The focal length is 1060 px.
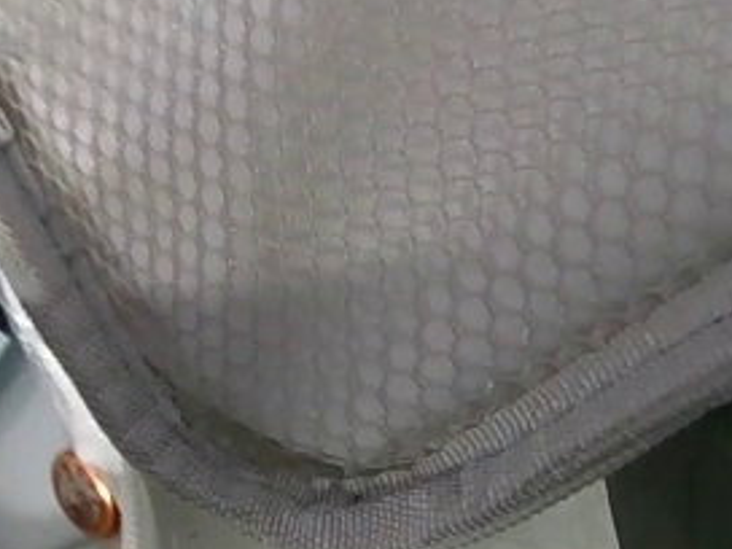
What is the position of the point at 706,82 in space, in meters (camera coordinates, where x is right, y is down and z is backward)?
(0.033, -0.019, -0.103)

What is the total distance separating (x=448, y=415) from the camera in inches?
4.66

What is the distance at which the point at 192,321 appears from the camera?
13.5cm

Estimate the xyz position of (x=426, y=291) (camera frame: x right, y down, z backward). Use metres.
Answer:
(0.007, 0.002, -0.119)

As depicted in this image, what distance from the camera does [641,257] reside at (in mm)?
108

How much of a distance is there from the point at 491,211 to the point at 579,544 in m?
0.12

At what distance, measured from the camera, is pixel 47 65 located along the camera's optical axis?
14.0 centimetres

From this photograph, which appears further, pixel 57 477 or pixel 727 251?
pixel 57 477

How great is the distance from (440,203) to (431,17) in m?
0.02

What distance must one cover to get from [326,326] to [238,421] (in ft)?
0.06

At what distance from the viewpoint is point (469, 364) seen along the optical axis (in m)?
0.12

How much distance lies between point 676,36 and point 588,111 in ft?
0.04

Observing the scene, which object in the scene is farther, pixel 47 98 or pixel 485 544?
pixel 485 544

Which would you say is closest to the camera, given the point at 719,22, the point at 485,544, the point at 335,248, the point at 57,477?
the point at 719,22

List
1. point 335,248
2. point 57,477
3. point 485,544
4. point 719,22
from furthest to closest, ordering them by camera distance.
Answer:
point 57,477 > point 485,544 > point 335,248 > point 719,22

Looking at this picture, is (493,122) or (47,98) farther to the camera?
(47,98)

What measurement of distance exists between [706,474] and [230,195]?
63 mm

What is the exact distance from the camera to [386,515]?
119mm

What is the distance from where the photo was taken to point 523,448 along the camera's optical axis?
11.0 cm

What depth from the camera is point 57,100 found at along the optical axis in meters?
0.14

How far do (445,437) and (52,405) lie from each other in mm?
204

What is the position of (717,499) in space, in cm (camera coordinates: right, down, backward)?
(3.3, 2.1, -10.3)

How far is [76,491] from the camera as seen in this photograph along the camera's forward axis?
30.3cm
